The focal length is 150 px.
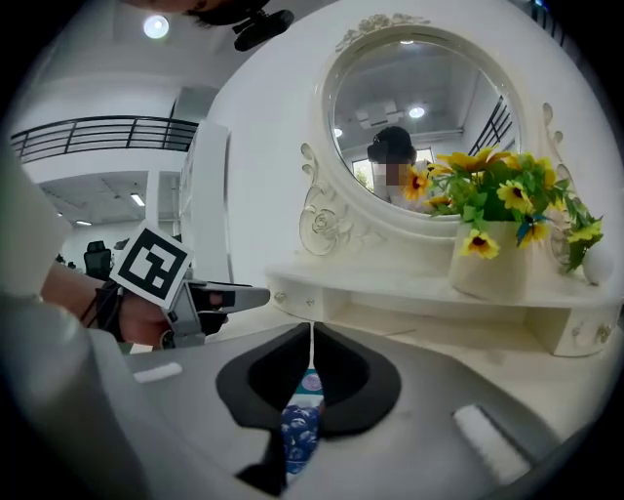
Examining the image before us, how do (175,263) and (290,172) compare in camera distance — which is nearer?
(175,263)

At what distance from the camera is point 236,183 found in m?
0.883

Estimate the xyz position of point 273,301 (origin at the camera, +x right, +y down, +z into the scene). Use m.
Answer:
(-0.082, 0.111, 0.304)

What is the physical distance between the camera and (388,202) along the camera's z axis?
26.5 cm

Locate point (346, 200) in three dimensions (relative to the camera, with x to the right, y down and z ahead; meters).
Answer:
(0.076, -0.106, 0.302)

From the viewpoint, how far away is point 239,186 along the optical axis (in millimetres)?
852

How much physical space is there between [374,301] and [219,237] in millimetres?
1132

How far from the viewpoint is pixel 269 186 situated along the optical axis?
0.634 metres

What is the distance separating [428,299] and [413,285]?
0.030 meters

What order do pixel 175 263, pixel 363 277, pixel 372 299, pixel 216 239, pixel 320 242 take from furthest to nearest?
pixel 216 239 > pixel 320 242 > pixel 372 299 > pixel 363 277 > pixel 175 263

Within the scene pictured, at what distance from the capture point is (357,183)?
282mm

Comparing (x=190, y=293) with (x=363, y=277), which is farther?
(x=363, y=277)

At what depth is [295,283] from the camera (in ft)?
0.867

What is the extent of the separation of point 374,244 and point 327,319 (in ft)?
0.575

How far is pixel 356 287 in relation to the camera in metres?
0.193

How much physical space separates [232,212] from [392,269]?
1044mm

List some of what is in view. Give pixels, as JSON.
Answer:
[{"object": "white pot", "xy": [490, 274]}]

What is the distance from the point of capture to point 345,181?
0.964ft
